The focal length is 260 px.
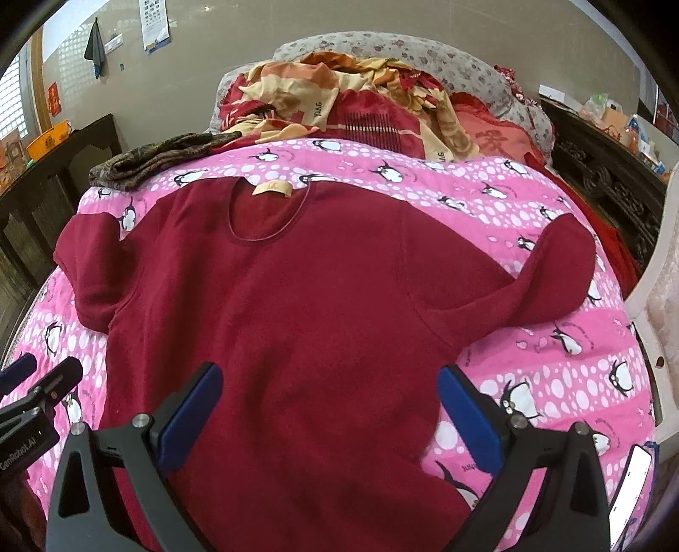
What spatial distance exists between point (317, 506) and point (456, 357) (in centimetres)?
15.8

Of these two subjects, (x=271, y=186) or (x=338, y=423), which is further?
(x=271, y=186)

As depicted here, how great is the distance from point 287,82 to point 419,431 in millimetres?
731

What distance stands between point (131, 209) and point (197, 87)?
3.782ft

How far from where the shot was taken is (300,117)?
55.5cm

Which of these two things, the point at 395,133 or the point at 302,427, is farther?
the point at 395,133

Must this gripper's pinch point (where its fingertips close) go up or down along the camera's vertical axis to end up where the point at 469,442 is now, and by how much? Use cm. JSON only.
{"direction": "down", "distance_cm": 2.0}

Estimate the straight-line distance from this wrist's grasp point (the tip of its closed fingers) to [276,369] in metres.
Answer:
0.08

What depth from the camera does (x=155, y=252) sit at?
0.26 m

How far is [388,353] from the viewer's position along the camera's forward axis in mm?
200

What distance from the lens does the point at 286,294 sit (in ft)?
0.76

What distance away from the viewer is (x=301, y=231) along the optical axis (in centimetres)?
25.9

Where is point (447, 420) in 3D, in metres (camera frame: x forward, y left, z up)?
(0.175, -0.097, -0.105)

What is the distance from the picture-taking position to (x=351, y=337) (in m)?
0.21

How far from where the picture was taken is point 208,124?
3.479ft

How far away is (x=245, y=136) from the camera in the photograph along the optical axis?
1.377 ft

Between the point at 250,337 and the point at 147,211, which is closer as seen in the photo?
the point at 250,337

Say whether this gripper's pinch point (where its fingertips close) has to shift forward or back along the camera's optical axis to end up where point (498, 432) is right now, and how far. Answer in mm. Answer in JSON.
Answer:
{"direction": "back", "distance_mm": 69}

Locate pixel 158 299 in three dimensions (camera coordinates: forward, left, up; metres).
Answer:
(0.212, 0.163, -0.009)

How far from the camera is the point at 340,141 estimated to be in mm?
426

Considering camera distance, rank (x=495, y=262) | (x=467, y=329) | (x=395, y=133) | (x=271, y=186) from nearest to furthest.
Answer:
(x=467, y=329), (x=495, y=262), (x=271, y=186), (x=395, y=133)

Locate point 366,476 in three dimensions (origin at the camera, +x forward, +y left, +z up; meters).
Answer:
(0.146, -0.027, -0.129)

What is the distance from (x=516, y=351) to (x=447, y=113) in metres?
0.72

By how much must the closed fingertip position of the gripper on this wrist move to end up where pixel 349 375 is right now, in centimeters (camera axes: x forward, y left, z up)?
(6.3, -1.5, -2.9)

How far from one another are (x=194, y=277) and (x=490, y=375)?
0.972ft

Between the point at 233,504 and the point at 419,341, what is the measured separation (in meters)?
0.19

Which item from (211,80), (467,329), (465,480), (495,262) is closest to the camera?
(465,480)
